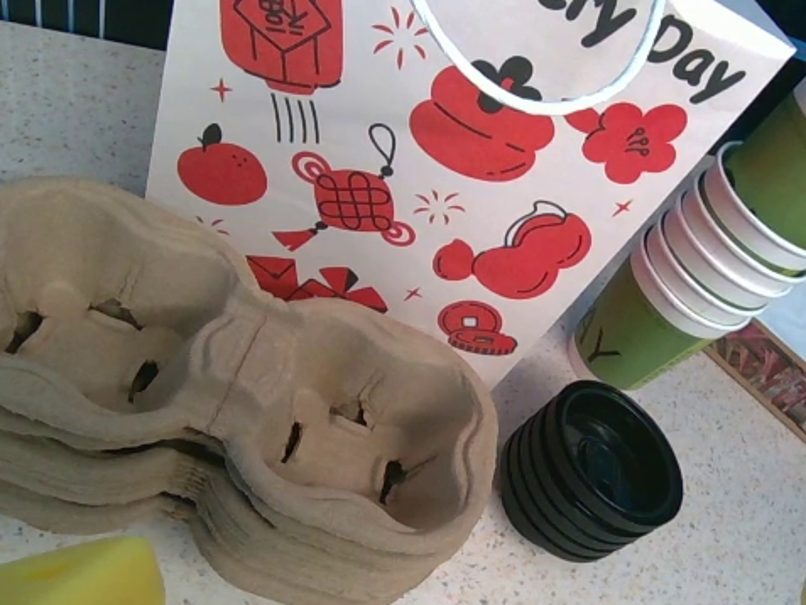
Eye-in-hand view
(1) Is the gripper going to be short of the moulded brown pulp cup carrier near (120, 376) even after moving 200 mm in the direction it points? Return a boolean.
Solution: false
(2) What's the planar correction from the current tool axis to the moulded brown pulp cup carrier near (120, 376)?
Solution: Move the gripper 14.2 cm left and 5.9 cm down.
